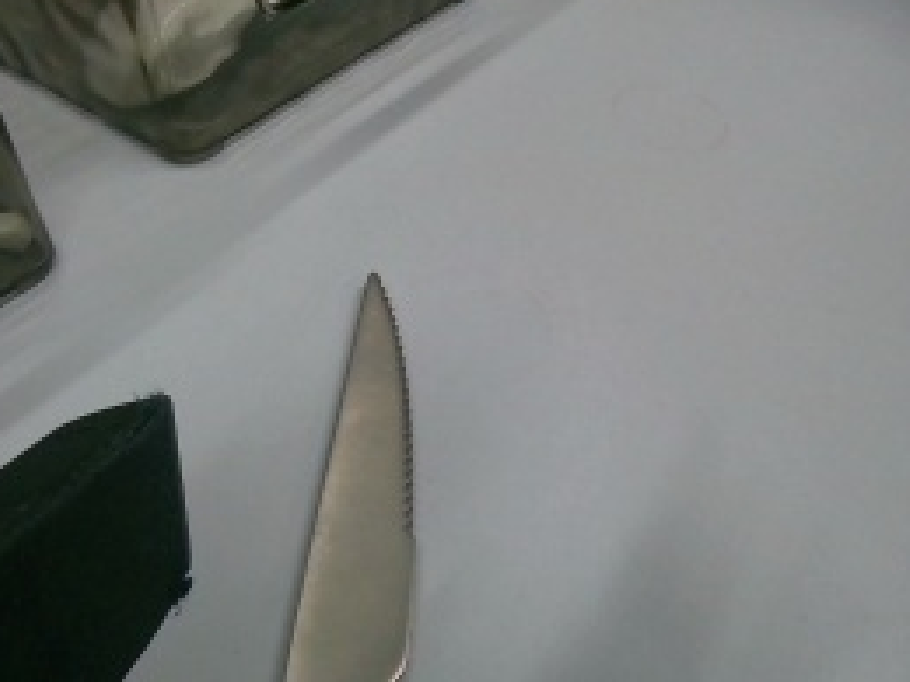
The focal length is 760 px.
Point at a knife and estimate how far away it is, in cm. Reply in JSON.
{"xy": [362, 533], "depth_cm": 14.9}
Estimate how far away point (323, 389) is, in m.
0.173
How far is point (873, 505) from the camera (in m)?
0.169
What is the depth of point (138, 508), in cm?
7.6
